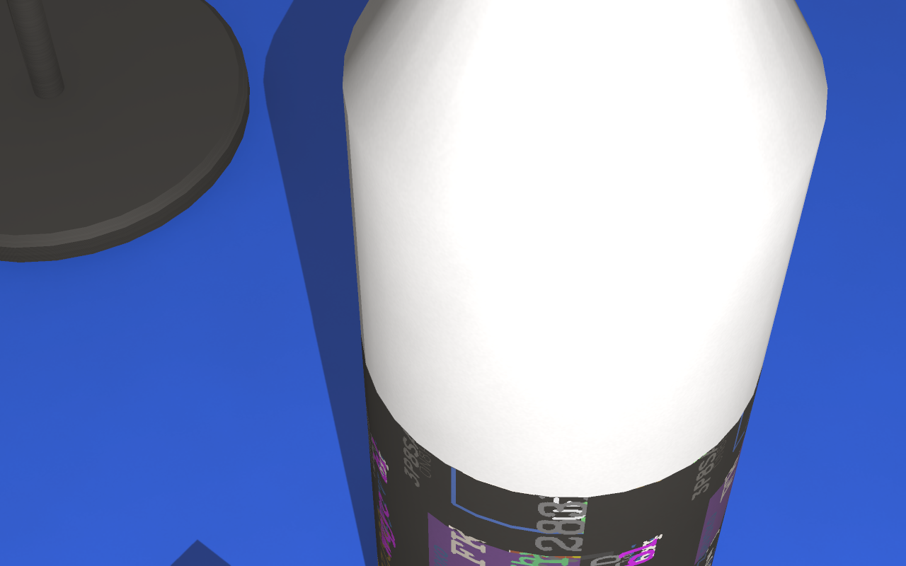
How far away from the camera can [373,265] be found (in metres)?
0.319

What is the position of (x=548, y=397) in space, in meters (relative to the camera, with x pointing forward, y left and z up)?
(0.313, -0.018, -0.021)

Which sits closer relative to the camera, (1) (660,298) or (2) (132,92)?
(1) (660,298)

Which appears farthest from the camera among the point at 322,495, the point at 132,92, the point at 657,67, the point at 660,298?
the point at 132,92

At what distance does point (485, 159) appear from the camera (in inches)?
10.88

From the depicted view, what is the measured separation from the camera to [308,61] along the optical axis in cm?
63.4

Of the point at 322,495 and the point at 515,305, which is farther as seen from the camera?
the point at 322,495

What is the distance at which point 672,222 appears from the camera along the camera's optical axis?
278 millimetres

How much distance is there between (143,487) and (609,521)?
214 millimetres

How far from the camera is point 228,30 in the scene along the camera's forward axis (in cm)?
62.6

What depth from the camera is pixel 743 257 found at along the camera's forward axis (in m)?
0.293

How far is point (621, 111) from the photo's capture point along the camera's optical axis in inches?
10.57

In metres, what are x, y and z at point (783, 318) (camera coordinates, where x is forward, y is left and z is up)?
(0.561, -0.110, -0.012)

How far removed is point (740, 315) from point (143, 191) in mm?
312

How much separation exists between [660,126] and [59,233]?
33.8 cm

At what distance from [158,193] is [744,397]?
285 mm

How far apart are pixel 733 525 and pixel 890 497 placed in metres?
0.050

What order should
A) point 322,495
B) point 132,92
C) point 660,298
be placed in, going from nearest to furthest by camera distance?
point 660,298 < point 322,495 < point 132,92

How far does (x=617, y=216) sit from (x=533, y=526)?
3.85 inches

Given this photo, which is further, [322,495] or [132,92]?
[132,92]

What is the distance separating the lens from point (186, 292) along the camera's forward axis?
567mm

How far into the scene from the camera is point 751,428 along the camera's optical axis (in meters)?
0.534

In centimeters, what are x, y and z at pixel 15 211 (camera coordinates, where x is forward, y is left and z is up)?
(57.1, 14.9, 2.4)
